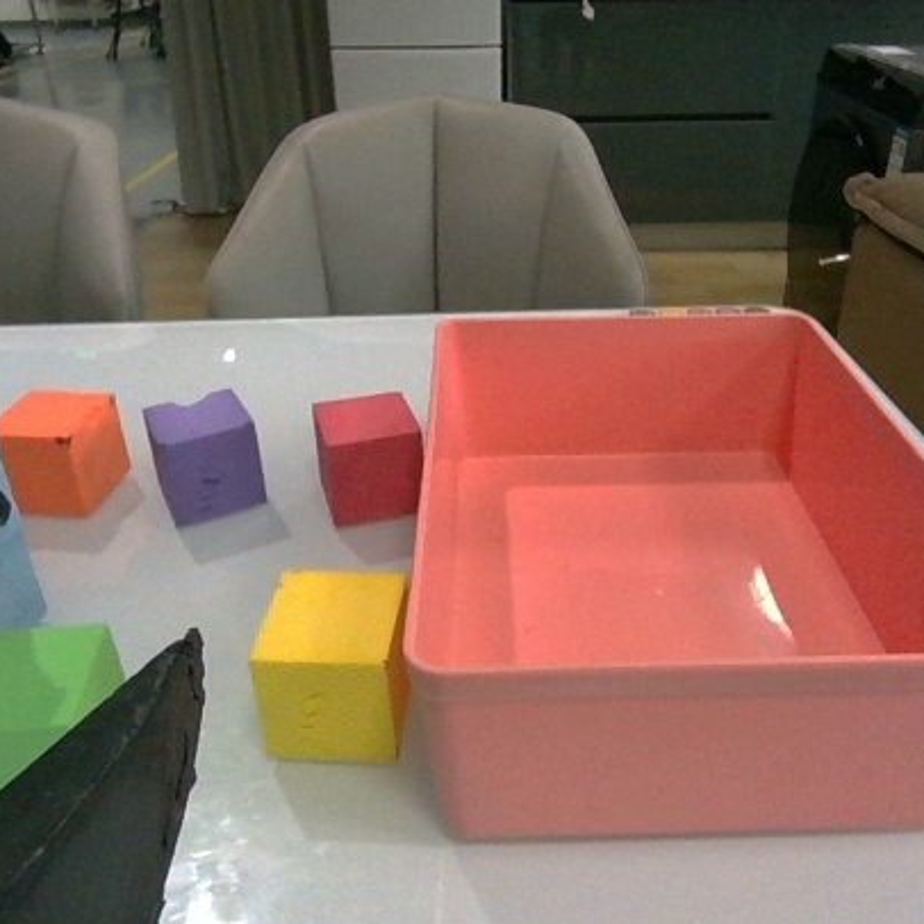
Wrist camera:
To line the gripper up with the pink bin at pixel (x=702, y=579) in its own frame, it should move 126 mm to the right and 257 mm down.
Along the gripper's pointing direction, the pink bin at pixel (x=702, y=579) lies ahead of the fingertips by 339 mm.
